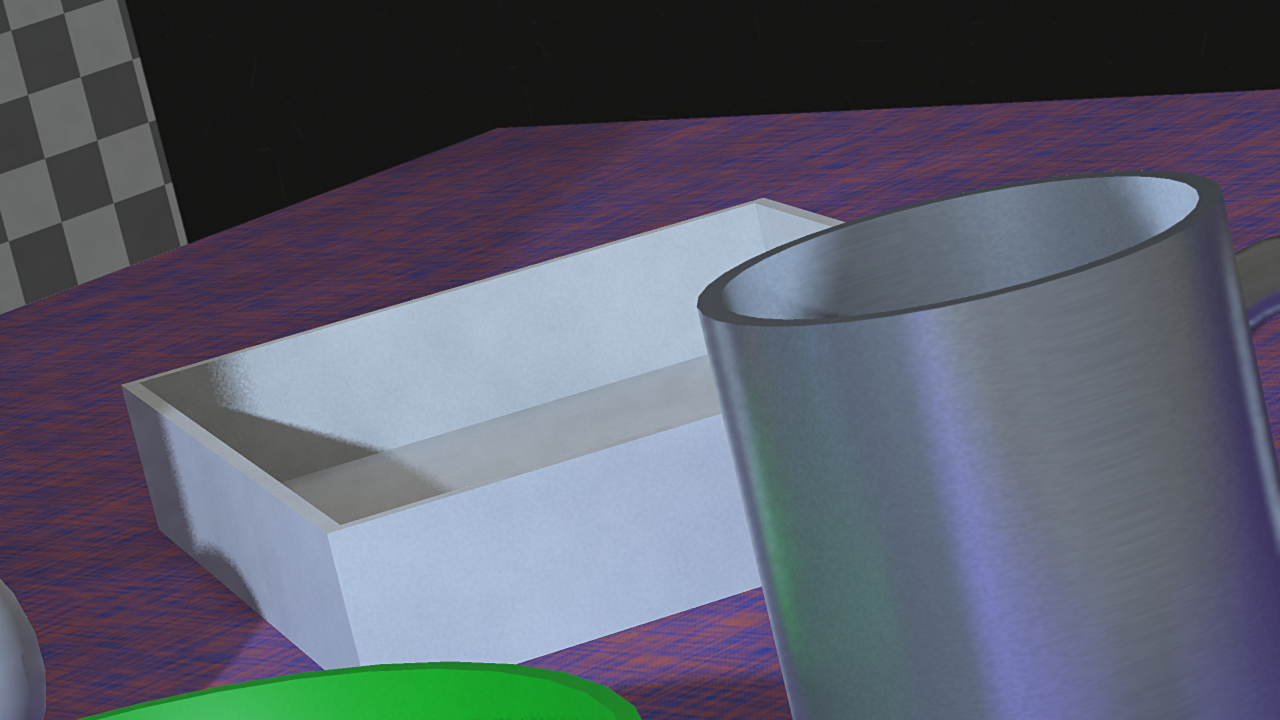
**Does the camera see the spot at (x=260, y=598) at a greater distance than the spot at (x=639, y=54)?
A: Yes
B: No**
B

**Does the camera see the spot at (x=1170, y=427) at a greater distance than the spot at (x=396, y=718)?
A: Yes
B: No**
B

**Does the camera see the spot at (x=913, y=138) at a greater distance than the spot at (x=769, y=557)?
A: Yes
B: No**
A

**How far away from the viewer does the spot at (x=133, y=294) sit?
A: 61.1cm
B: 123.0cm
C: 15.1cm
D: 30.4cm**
B

